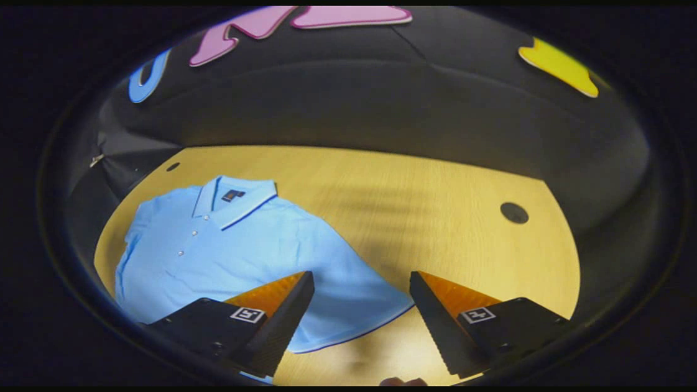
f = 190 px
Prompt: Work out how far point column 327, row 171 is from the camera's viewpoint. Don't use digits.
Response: Thirteen inches

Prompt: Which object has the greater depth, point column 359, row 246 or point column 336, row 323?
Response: Point column 359, row 246

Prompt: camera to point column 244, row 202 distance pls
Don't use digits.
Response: Eleven inches

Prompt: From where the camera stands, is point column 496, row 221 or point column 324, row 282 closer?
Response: Point column 324, row 282

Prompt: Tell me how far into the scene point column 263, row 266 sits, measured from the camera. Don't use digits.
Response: Eight inches

